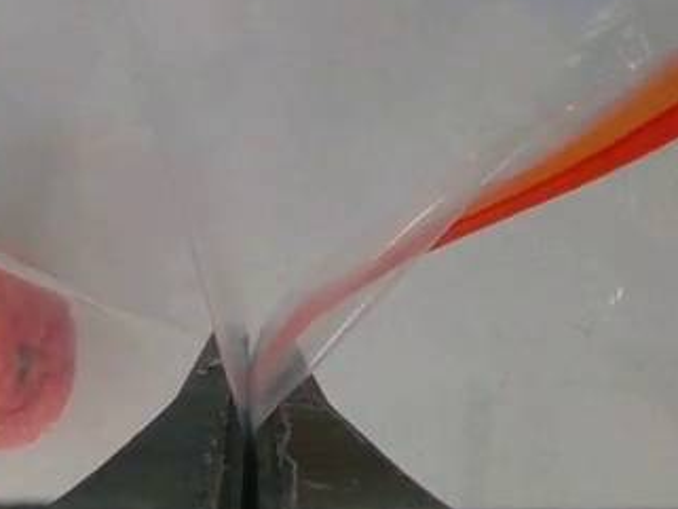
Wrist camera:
### Determine whether the point at column 554, row 13 is positioned at a distance of less than 6 inches from the camera. Format: JSON
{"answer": false}

### Determine whether the point at column 349, row 305 is positioned at a distance of less than 5.7 inches from the camera. Format: JSON
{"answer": false}

### Determine whether the point at column 391, row 362 is positioned at a distance of less than 8 inches from the camera. Format: JSON
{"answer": false}

### Determine whether the point at column 651, row 442 is positioned at a distance of less than 8 inches from the camera. Format: JSON
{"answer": false}

### Determine whether the point at column 472, row 336 is positioned at a distance of less than 20 inches from the camera. Format: JSON
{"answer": true}

### Determine whether the point at column 229, row 315 is positioned at a distance of less than 7 inches from the camera. Format: JSON
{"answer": false}

